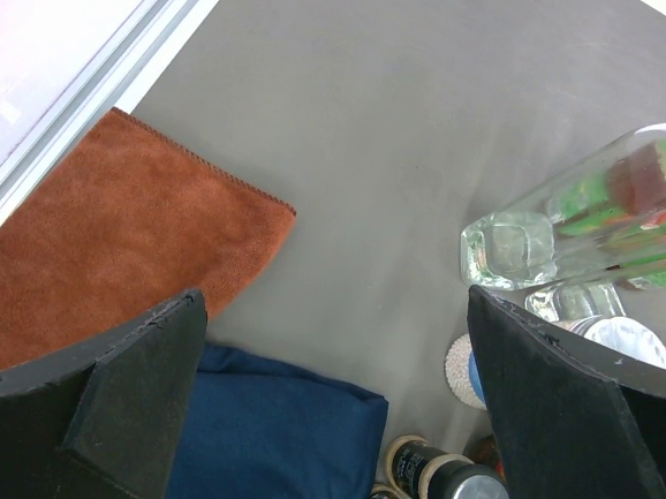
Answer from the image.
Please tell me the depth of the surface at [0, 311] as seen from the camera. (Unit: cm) 29.7 cm from the camera.
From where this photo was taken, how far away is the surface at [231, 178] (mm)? Close to 348 mm.
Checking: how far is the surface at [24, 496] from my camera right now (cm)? I'd estimate 6.9 cm.
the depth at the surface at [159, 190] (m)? Around 0.331 m.
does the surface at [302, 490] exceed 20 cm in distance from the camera Yep
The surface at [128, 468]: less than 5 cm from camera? Nope
